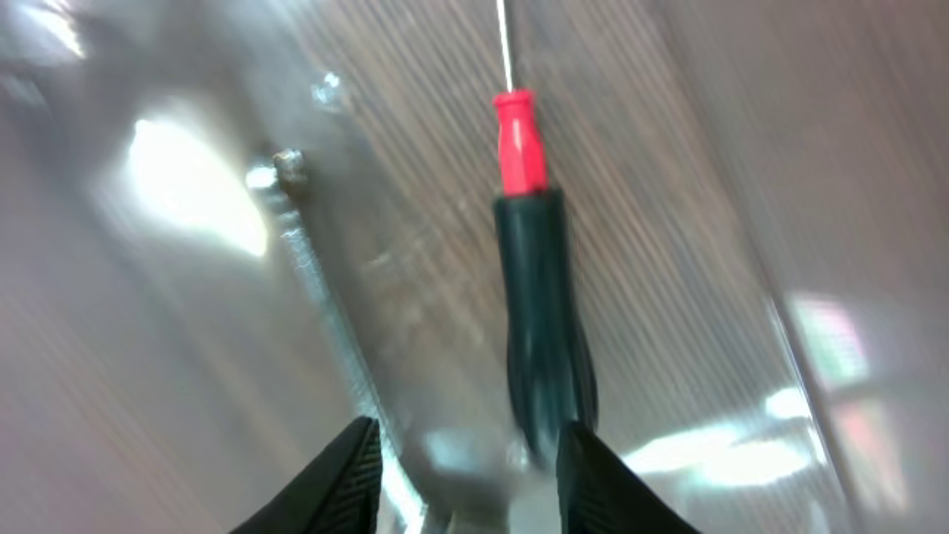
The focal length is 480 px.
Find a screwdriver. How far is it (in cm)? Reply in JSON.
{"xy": [552, 380], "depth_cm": 12.6}
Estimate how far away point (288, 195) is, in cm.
13.8
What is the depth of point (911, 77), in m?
0.115
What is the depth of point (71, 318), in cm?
15.8
